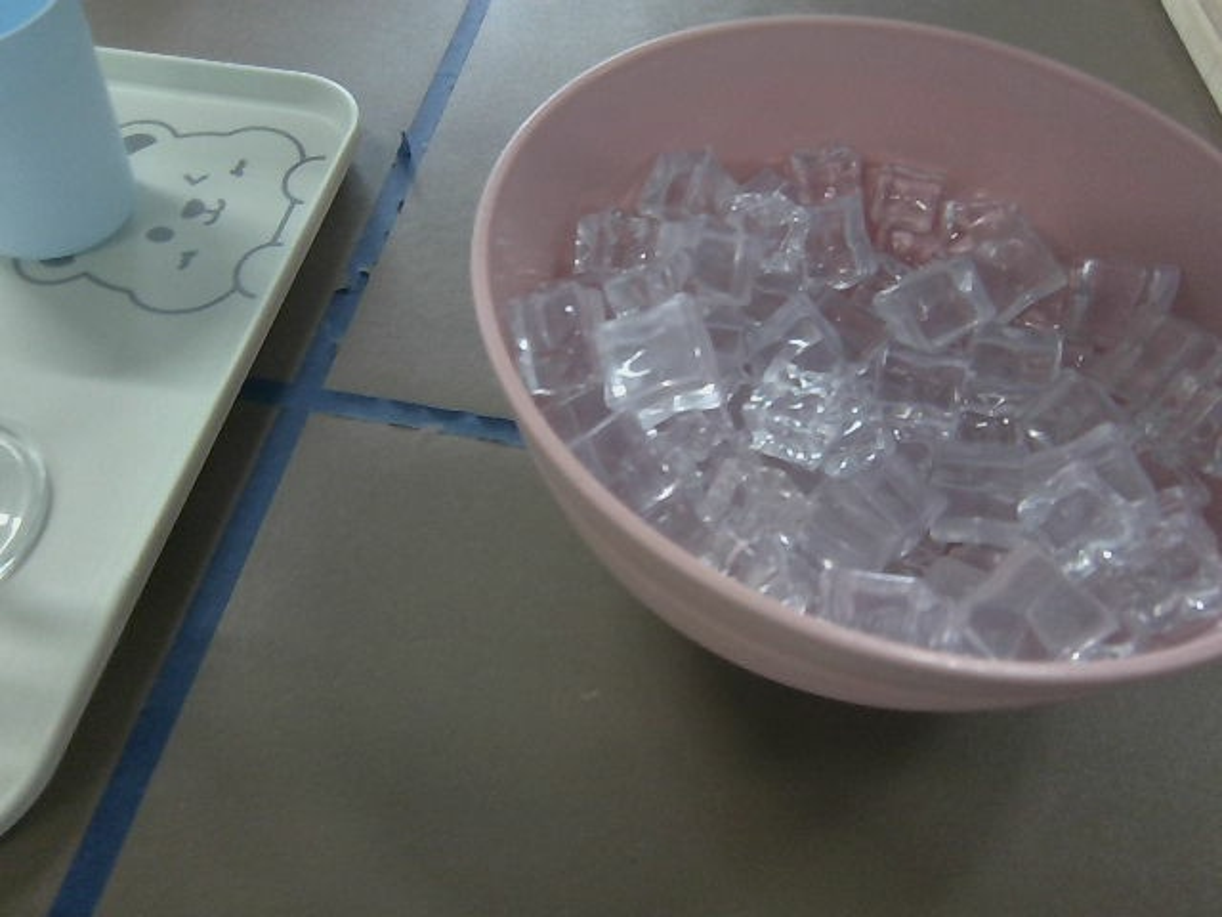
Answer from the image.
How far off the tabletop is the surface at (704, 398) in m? 0.067m
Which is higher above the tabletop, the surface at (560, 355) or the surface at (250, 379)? The surface at (560, 355)
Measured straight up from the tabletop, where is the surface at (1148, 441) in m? 0.055m
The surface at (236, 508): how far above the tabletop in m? 0.000m
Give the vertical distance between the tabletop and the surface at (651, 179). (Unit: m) 0.065m
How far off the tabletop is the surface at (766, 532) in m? 0.061m
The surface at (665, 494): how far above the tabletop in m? 0.064m
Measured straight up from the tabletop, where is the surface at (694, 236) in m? 0.065m
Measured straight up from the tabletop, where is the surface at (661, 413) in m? 0.068m
